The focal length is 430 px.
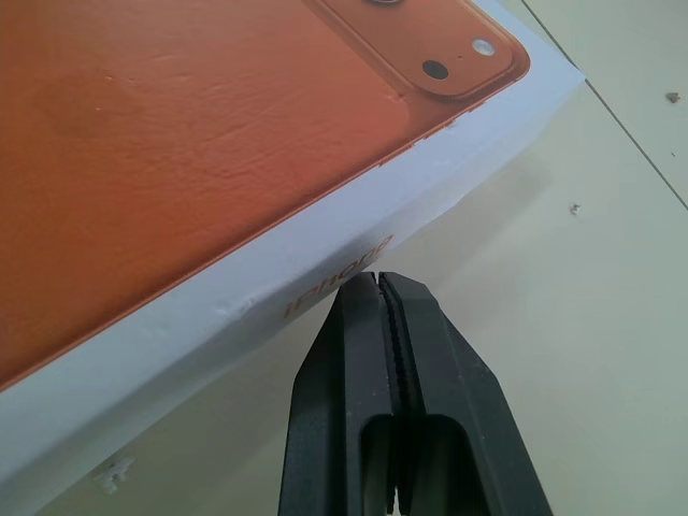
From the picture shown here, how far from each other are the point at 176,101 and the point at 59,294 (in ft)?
0.15

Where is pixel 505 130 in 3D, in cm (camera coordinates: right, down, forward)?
(4.1, -3.1, 10.2)

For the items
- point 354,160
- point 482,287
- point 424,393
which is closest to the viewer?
point 424,393

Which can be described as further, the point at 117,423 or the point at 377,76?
the point at 377,76

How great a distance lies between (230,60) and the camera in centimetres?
9.6

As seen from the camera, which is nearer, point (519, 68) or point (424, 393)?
point (424, 393)

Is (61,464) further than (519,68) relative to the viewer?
No

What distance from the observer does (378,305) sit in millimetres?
83

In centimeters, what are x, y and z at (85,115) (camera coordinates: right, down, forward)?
(-5.0, -2.8, 8.3)

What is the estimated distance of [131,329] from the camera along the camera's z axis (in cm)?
6.4

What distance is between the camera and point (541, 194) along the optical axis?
0.543 ft

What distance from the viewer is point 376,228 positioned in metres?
0.08

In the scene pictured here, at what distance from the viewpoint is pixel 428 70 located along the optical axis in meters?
0.11

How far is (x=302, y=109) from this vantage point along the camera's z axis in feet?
0.31

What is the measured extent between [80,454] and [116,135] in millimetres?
58

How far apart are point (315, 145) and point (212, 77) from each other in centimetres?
2.8

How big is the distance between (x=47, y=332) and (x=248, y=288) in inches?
1.27

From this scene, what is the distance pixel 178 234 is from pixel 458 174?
2.40 inches

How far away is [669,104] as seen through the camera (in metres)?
0.23

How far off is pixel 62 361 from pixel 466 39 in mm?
118

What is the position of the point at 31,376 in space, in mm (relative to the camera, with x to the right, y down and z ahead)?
(-44, 17, 60)

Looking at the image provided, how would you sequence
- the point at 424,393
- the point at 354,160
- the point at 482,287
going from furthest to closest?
the point at 482,287, the point at 354,160, the point at 424,393

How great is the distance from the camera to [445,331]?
7.2 centimetres
